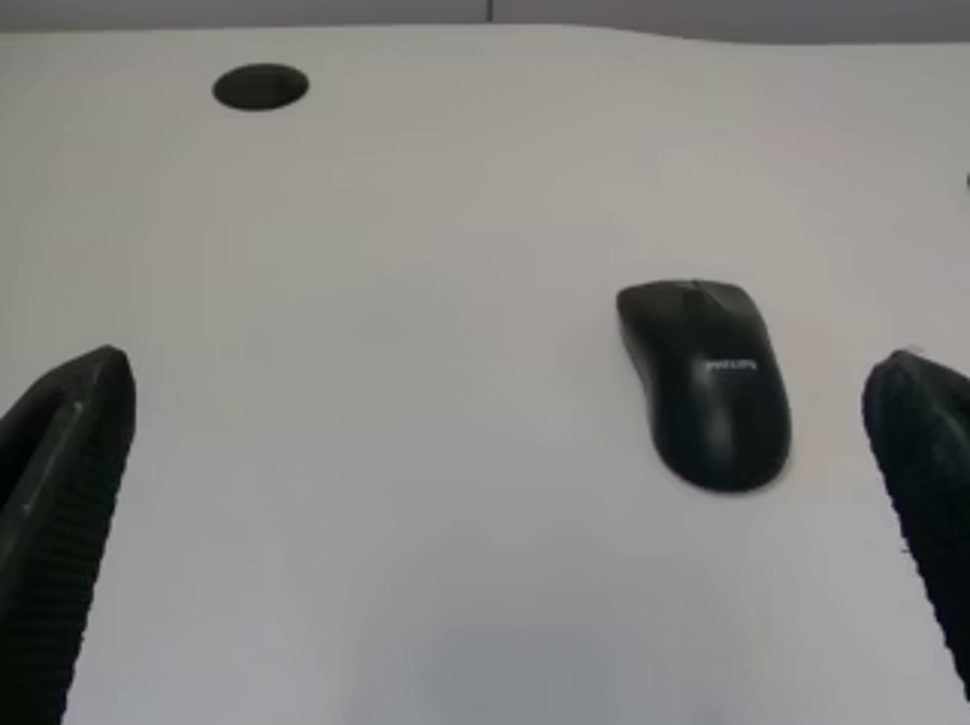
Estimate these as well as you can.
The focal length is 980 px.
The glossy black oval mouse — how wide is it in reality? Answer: about 5.1 centimetres
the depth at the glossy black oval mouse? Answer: about 38.1 centimetres
